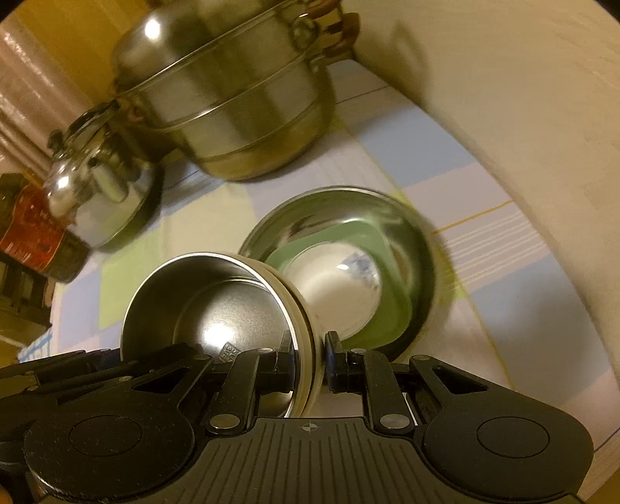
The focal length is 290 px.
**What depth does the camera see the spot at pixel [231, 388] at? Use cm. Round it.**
7

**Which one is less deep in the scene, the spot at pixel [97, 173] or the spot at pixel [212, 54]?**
spot at pixel [212, 54]

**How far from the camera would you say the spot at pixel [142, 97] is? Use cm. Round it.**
27

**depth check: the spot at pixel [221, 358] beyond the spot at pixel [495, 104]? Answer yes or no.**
No.

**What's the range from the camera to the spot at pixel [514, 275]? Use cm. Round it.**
24

